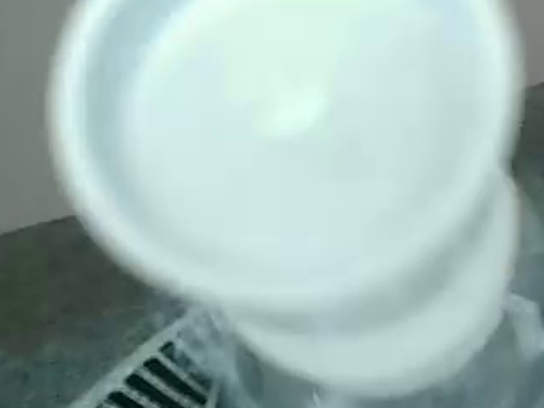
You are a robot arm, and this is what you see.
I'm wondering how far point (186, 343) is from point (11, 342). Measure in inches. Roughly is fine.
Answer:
Best guess: 12 inches.
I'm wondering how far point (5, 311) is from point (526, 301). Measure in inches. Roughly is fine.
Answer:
Best guess: 14 inches.
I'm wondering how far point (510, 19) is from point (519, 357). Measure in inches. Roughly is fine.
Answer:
Best guess: 19 inches.
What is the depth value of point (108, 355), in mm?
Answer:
Maybe 369 millimeters.
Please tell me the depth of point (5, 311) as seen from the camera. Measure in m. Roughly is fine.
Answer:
I'd say 0.40 meters.
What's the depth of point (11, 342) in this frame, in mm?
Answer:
I'd say 383 millimeters.
